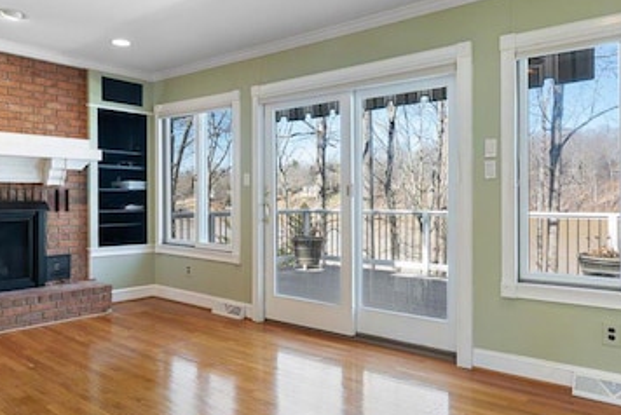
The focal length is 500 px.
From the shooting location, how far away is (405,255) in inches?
157

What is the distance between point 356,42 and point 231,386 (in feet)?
9.09

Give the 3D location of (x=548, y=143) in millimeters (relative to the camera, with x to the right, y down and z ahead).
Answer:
(1532, -416, 3284)

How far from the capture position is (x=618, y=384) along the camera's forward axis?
293cm

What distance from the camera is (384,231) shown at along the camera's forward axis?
409 cm

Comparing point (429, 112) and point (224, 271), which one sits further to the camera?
point (224, 271)

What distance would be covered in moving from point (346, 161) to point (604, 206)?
1.90 m

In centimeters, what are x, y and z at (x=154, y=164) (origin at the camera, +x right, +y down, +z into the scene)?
(-182, -50, 575)

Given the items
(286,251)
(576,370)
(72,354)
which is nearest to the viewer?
(576,370)

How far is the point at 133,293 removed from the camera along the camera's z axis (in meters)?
5.60

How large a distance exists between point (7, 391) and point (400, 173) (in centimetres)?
306

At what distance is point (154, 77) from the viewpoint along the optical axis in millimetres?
5708

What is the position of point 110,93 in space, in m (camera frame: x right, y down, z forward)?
(-2.20, -1.26, 5.41)

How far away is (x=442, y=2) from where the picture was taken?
3557mm

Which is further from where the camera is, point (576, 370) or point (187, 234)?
point (187, 234)

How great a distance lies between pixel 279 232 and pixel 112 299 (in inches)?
82.5

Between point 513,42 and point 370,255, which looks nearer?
point 513,42

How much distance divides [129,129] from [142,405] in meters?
3.77

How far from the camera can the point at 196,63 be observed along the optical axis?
5.25 metres

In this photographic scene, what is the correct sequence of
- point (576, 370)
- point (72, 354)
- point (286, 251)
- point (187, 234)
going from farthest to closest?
point (187, 234) > point (286, 251) > point (72, 354) > point (576, 370)

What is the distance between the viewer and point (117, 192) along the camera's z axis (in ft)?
18.4

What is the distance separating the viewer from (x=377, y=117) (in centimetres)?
410

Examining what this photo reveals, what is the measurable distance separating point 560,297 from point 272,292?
250 cm
